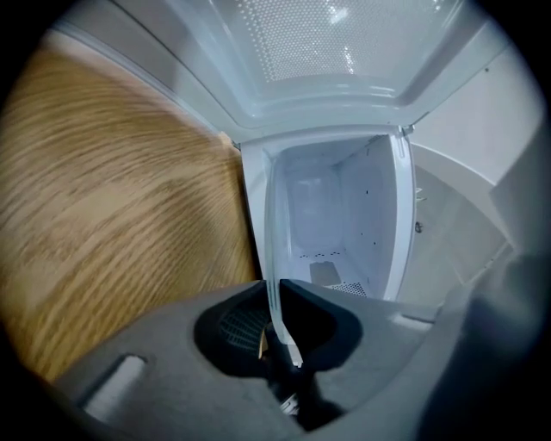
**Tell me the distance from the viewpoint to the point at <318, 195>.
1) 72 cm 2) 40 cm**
2

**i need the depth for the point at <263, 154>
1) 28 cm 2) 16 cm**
2

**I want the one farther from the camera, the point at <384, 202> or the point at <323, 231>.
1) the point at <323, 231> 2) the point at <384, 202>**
1

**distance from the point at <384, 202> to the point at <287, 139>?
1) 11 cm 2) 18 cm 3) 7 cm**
2

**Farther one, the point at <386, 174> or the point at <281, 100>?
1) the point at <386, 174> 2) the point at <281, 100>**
1

